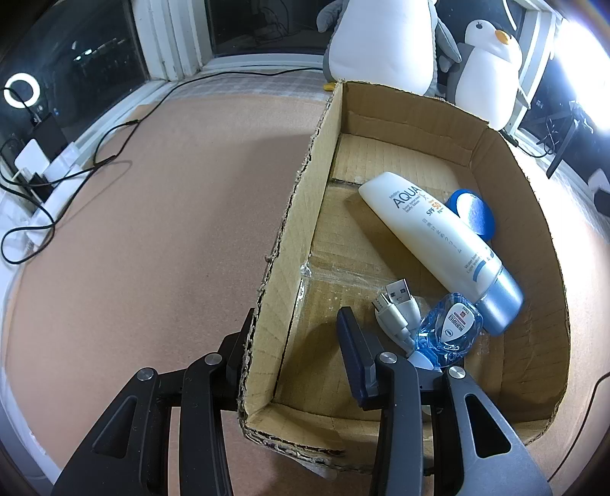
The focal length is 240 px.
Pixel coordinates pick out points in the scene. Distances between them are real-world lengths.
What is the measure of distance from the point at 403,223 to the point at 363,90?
13.8cm

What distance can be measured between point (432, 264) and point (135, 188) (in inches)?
10.55

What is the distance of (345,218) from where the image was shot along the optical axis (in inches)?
6.41

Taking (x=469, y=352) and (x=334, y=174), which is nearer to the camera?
(x=469, y=352)

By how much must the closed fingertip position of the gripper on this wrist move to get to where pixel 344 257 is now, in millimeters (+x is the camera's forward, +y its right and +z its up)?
(17, 28, 33)

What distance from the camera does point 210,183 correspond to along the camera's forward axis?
18.7cm

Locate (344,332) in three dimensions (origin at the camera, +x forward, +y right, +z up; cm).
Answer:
(10.0, 2.0, -3.5)

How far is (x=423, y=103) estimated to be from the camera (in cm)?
16.6

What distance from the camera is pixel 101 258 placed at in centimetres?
15.2

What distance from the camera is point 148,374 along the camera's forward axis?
0.201 ft

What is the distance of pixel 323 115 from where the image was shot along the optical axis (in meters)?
0.131

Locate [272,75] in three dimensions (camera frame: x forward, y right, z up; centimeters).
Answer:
(33.0, -5.2, 32.1)

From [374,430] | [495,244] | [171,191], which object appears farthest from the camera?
[171,191]

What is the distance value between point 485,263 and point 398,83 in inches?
10.72

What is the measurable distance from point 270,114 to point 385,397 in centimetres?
28.8

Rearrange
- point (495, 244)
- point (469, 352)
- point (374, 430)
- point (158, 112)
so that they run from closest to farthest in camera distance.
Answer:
point (374, 430) → point (469, 352) → point (495, 244) → point (158, 112)

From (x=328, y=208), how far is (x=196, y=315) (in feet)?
0.383

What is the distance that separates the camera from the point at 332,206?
0.168 meters

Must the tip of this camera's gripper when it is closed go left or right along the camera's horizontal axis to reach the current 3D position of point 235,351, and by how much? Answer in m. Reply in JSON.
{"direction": "left", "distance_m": 0.024}

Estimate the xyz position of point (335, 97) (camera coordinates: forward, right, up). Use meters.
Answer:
(0.156, 0.028, 0.125)

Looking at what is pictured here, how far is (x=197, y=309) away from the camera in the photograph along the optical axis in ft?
0.443

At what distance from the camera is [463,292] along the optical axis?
11.4 centimetres

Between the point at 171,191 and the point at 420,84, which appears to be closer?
the point at 171,191

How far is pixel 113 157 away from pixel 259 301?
0.318m

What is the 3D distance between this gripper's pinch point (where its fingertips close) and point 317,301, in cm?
1.2

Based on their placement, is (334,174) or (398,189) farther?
(334,174)

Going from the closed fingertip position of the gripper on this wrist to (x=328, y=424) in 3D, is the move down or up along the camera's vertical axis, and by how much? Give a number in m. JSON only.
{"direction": "down", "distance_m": 0.046}
